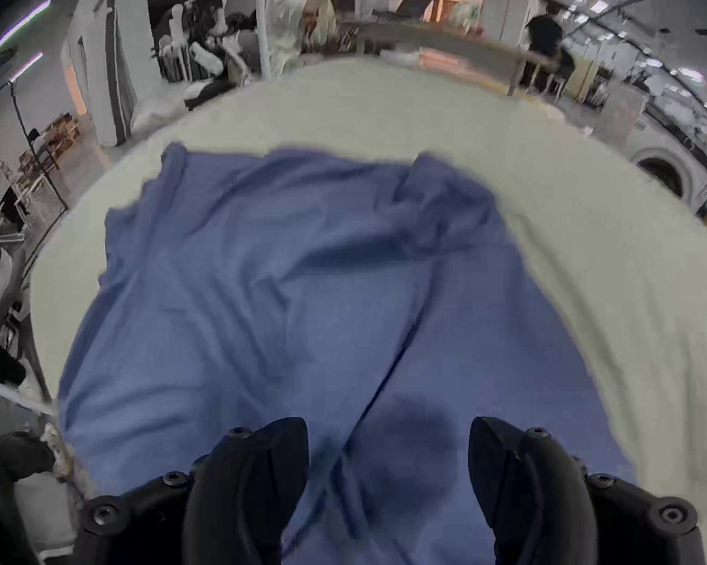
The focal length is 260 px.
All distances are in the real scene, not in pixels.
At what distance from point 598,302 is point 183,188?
419mm

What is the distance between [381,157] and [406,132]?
8.0 cm

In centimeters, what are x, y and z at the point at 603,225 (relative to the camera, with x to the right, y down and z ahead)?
(29.6, -7.8, 21.4)

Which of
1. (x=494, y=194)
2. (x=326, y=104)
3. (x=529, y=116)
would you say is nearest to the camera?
(x=494, y=194)

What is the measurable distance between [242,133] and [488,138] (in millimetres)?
335

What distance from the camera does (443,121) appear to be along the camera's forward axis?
0.324m

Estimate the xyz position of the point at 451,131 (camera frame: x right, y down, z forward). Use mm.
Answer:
(126, -208, 304)

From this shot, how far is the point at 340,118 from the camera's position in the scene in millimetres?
315

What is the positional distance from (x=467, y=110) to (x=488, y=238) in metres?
0.342

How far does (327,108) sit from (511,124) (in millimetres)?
326

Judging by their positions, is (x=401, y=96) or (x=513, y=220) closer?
(x=513, y=220)

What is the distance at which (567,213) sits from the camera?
21.8 cm

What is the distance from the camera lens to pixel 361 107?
34.3cm

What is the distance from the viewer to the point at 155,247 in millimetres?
200

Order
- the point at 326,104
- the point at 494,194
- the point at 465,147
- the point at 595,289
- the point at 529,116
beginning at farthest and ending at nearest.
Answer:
the point at 529,116 > the point at 326,104 > the point at 465,147 > the point at 494,194 > the point at 595,289

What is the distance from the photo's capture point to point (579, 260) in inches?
7.07

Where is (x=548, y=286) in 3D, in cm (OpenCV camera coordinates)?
(15.0, 0.1, 16.5)

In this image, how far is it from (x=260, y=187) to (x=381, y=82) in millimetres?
421

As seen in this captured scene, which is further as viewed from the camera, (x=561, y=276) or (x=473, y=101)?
(x=473, y=101)

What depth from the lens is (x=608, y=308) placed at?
0.152m

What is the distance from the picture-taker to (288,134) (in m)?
0.289

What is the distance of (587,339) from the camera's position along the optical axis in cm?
14.2

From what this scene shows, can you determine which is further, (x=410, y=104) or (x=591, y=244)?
(x=410, y=104)
